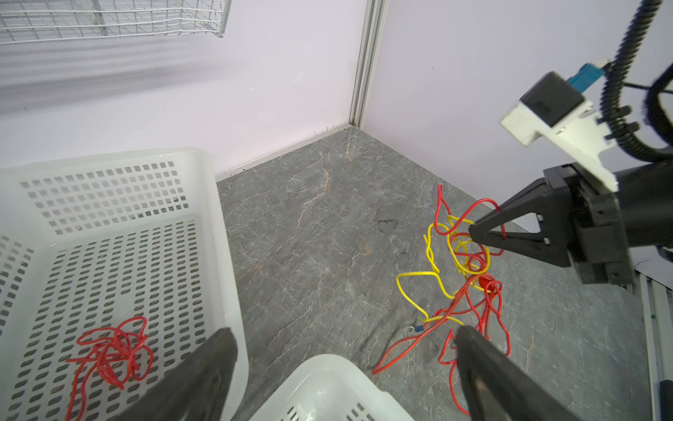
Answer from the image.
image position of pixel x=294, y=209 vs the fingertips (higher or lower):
higher
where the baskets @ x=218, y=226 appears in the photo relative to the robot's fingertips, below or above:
above
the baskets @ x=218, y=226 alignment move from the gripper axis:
left: 13.8cm and down: 5.3cm
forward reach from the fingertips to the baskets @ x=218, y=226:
17.6cm
